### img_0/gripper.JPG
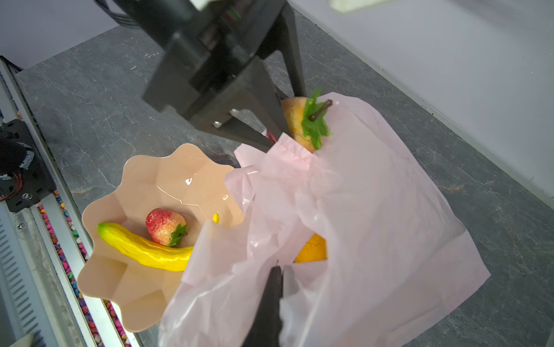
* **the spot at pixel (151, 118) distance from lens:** 17 inches
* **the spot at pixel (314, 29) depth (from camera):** 22 inches
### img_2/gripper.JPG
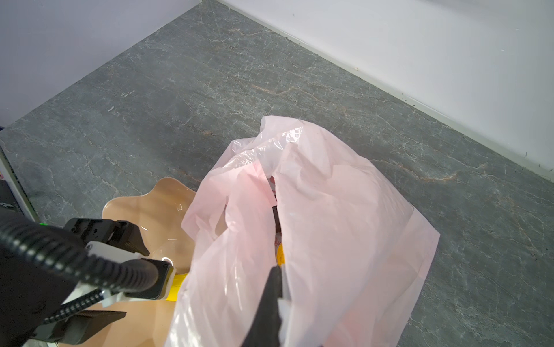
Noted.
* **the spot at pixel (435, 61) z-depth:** 15 inches
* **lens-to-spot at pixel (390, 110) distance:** 18 inches
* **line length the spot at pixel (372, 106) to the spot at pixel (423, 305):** 15 inches
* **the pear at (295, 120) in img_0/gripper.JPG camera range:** 5 inches
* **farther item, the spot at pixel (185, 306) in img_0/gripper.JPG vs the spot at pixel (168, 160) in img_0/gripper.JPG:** The spot at pixel (168, 160) in img_0/gripper.JPG
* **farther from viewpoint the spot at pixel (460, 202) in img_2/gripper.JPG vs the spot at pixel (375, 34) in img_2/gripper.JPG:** The spot at pixel (375, 34) in img_2/gripper.JPG
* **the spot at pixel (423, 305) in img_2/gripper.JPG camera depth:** 12 inches
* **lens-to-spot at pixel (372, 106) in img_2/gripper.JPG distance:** 18 inches
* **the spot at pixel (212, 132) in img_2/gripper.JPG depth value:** 18 inches
